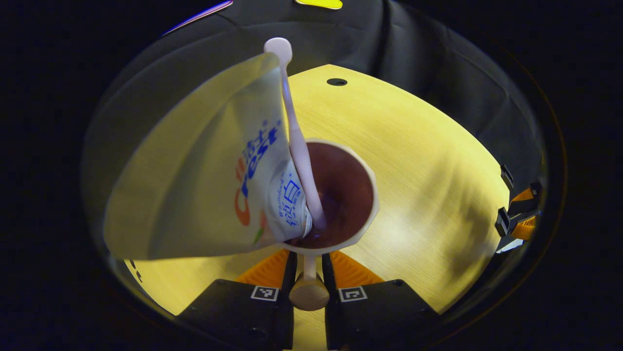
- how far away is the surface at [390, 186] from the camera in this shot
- ~201 mm
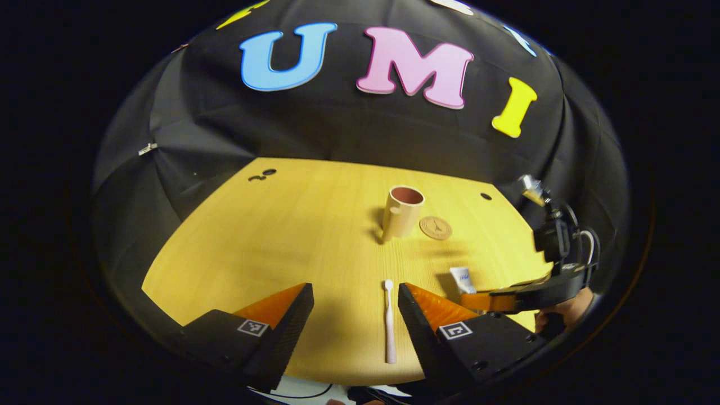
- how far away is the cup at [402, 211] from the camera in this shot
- ~337 mm
